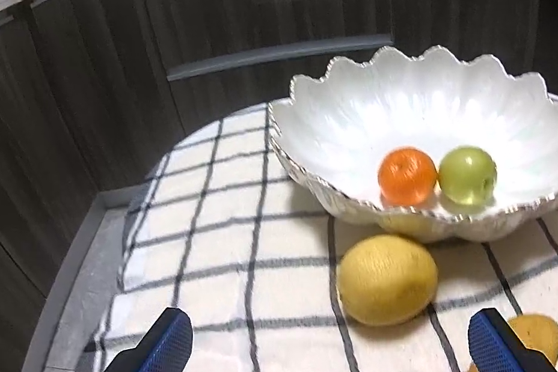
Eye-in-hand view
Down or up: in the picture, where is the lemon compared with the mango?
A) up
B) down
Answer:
A)
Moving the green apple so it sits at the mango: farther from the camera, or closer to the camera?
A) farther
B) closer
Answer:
B)
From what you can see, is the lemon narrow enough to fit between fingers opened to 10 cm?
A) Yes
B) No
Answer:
A)
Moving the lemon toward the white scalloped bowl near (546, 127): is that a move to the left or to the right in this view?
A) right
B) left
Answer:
A)
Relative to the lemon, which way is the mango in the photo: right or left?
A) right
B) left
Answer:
A)
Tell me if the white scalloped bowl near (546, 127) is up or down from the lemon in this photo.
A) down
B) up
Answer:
B)
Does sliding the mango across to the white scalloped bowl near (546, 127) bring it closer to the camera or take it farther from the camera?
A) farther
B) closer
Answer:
A)
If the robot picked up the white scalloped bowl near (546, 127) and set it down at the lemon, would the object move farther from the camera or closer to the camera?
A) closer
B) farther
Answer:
A)
